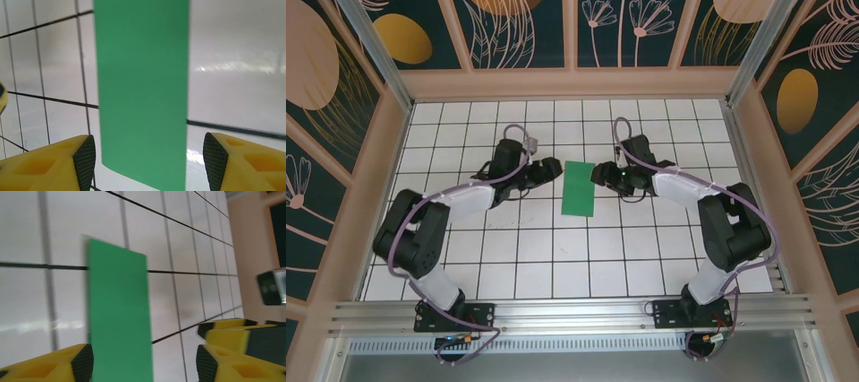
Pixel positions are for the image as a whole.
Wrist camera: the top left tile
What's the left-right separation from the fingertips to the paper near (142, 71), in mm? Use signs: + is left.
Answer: +4
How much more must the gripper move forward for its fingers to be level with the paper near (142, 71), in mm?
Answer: 89
